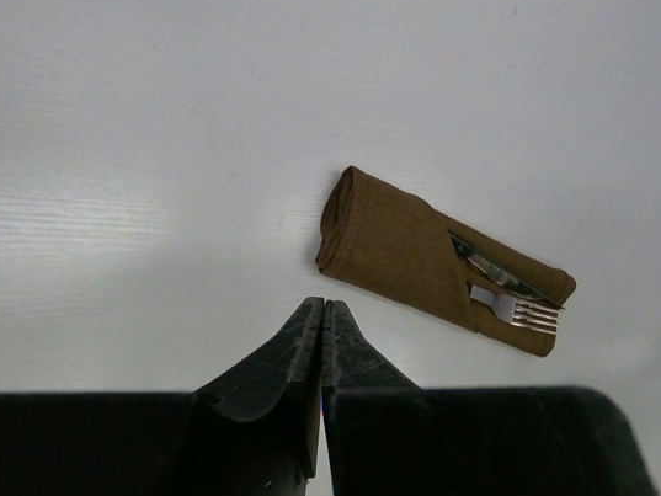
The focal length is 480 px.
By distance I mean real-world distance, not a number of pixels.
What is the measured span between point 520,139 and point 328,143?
0.624 feet

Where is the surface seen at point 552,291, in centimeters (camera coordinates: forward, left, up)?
(43.3, -20.3, -3.9)

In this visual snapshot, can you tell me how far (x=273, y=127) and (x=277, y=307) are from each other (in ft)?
0.447

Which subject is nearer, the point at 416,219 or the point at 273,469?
the point at 273,469

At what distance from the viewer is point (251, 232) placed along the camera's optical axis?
36.1 centimetres

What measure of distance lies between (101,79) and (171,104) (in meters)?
0.047

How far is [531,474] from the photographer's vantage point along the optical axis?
1.19 inches

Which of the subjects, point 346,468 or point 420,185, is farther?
point 420,185

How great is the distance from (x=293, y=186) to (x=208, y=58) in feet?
0.361

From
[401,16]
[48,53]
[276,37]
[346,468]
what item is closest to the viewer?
[346,468]

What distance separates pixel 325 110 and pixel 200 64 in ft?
0.322

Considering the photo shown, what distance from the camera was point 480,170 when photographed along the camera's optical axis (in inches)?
16.92

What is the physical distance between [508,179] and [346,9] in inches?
8.08

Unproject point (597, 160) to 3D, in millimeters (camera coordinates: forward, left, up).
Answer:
(477, -270, 88)

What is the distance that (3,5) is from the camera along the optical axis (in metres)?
0.310

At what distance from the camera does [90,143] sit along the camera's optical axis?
1.068 feet

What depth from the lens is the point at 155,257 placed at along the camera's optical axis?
339 millimetres

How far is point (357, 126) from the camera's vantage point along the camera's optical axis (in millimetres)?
390

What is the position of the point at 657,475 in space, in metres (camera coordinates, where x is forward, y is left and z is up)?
(0.508, -0.358, -0.249)

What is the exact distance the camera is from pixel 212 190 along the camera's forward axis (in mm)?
352

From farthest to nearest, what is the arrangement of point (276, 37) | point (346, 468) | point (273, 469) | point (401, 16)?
1. point (401, 16)
2. point (276, 37)
3. point (273, 469)
4. point (346, 468)

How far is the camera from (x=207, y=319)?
35.0 cm
